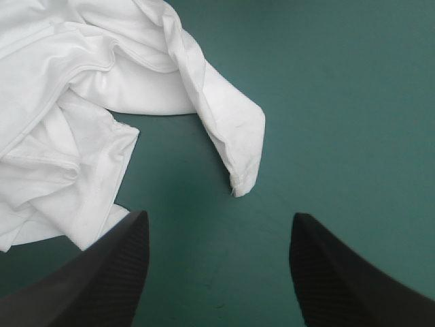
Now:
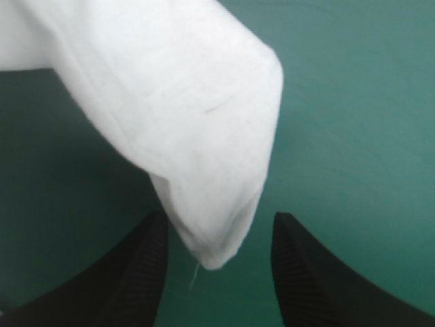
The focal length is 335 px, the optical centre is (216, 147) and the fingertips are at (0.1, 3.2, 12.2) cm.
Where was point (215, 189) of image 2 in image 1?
[240, 154]
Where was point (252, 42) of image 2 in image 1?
[252, 104]
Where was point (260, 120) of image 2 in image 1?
[257, 132]
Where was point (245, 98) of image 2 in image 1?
[250, 123]
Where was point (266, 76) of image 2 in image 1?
[258, 116]
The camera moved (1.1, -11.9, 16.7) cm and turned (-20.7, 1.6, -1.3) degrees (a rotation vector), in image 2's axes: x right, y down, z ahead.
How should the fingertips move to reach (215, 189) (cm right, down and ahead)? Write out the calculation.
In image 1: (240, 154)
Lens distortion: small
With the camera's turn undone = (240, 154) rotated by (20.7, -1.6, 1.3) degrees = (233, 29)
Disparity in y = 29 - 189 = -160 px
Pixels from centre = 29 - 147 = -118 px
Depth = (focal length * move down - pixels from centre * move ahead) / disparity = (335 * (-11.9) - (-118) * 16.7) / (-160) = (-3986.5 - (-1970.6)) / (-160) = -2015.9 / (-160) = 12.6 cm
Right of the camera = (x - centre x) * depth / focal length = (215 - 216) * 12.6 / 335 = 0.0 cm
Down from the camera = (y - centre y) * depth / focal length = (189 - 147) * 12.6 / 335 = 1.6 cm
From the fingertips = (right, down, depth) - fingertips = (0.0, 1.6, 12.6) - (0.1, 3.2, 12.2) = (-0.1, -1.6, 0.4) cm
Between the fingers? maybe
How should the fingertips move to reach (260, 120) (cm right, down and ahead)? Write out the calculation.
In image 1: (257, 132)
Lens distortion: small
With the camera's turn undone = (257, 132) rotated by (20.7, -1.6, 1.3) degrees = (252, 4)
Disparity in y = 4 - 120 = -116 px
Pixels from centre = 4 - 147 = -143 px
Depth = (focal length * move down - pixels from centre * move ahead) / disparity = (335 * (-11.9) - (-143) * 16.7) / (-116) = (-3986.5 - (-2388.1)) / (-116) = -1598.4 / (-116) = 13.8 cm
Right of the camera = (x - centre x) * depth / focal length = (260 - 216) * 13.8 / 335 = 1.8 cm
Down from the camera = (y - centre y) * depth / focal length = (120 - 147) * 13.8 / 335 = -1.1 cm
From the fingertips = (right, down, depth) - fingertips = (1.8, -1.1, 13.8) - (0.1, 3.2, 12.2) = (1.7, -4.3, 1.6) cm
Between the fingers? no
